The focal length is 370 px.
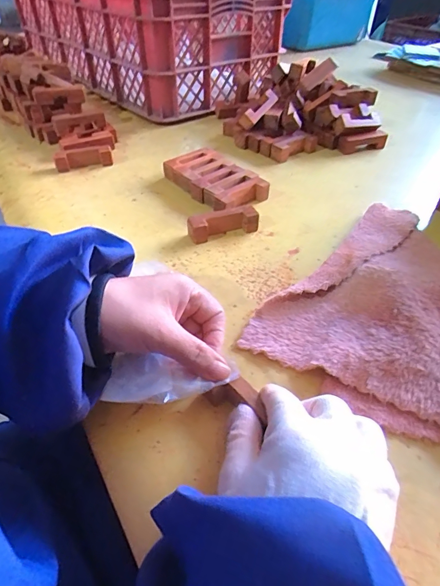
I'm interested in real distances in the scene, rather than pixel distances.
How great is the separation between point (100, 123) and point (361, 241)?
44.9 cm

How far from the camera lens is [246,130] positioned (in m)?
0.584

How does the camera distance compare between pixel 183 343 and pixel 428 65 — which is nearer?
pixel 183 343

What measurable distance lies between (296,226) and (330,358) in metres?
0.203

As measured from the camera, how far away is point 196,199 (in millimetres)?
478

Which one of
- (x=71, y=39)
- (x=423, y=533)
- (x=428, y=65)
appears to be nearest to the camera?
(x=423, y=533)

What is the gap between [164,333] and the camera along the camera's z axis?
0.237m

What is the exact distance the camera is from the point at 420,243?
1.273ft

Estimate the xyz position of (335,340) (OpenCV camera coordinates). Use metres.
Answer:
(0.090, 0.037, 0.289)

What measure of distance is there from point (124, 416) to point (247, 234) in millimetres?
241

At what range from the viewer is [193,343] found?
0.809ft

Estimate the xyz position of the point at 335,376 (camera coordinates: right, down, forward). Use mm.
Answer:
(82, 60, 266)

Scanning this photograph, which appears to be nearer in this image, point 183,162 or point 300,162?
point 183,162

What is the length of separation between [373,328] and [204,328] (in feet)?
0.437

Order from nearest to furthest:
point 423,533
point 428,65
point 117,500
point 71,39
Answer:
1. point 423,533
2. point 117,500
3. point 71,39
4. point 428,65

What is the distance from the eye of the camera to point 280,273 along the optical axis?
0.372 metres

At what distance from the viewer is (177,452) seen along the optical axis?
24.2 centimetres

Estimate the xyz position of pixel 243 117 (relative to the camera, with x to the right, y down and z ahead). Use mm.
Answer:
(37, -271, 577)

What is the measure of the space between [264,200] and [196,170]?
0.321 ft

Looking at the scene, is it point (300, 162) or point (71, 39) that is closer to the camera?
point (300, 162)

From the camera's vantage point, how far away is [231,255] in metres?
0.393

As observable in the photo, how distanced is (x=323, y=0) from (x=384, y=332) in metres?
1.128

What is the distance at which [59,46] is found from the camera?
2.646 feet
